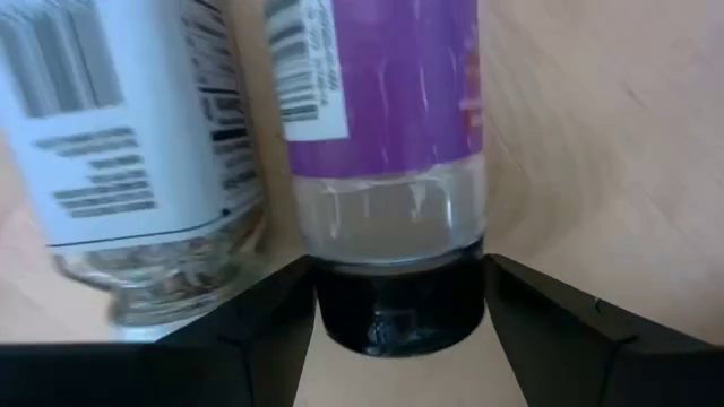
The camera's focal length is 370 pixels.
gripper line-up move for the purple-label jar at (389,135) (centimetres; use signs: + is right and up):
-0.6, +4.4
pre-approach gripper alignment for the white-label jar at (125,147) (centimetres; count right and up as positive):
-5.8, +4.1
